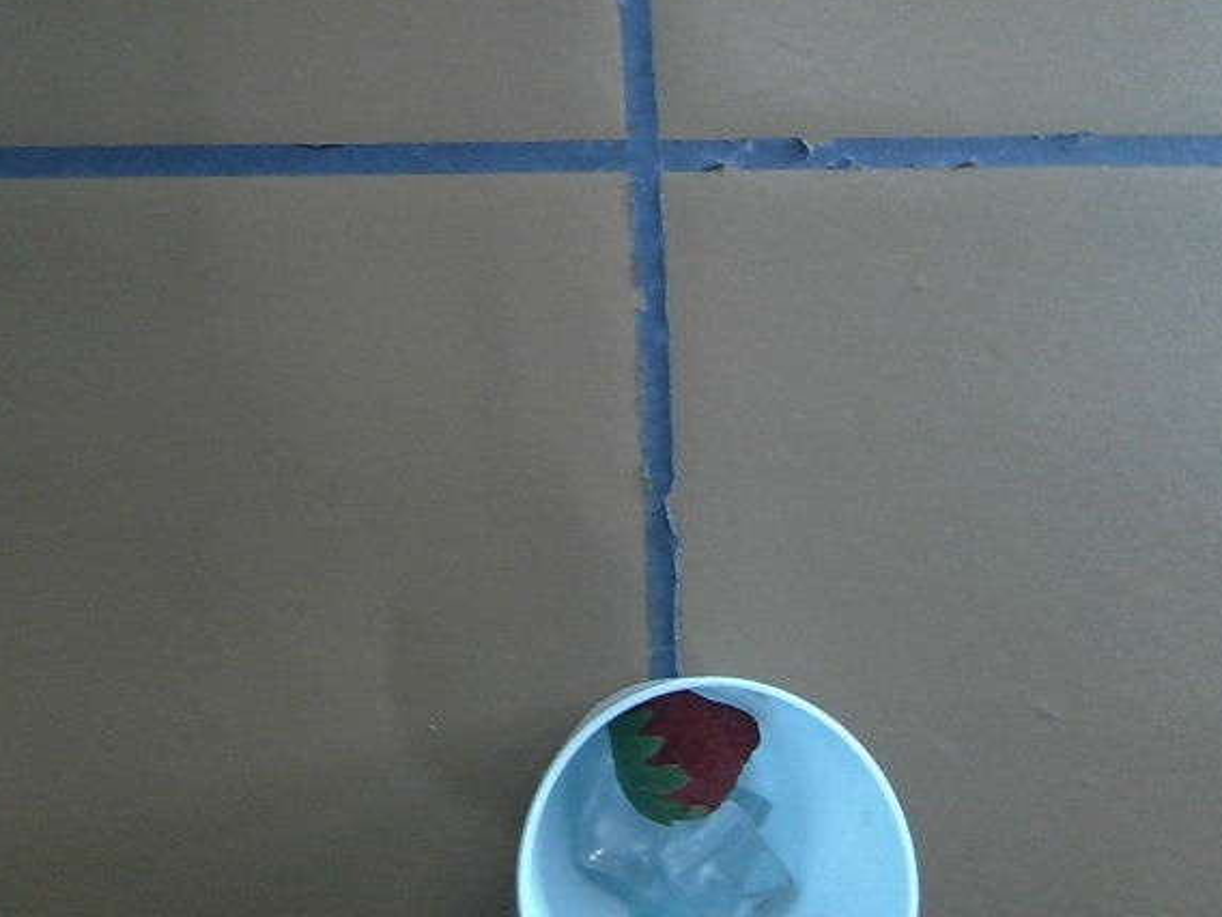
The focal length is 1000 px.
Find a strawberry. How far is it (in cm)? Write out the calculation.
Position in the image: (689, 754)
Edge pixels: (615, 768), (759, 741)
Span in pixels = √((759 - 615)² + (768 - 741)²) = 147 px
True span ≈ 3.8 cm
Distance = focal length × true span / span in pixels = 1000 × 3.8 / 147 = 25.9 cm
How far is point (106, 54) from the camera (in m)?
0.30
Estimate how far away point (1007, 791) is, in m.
0.28
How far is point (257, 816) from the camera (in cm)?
27.0
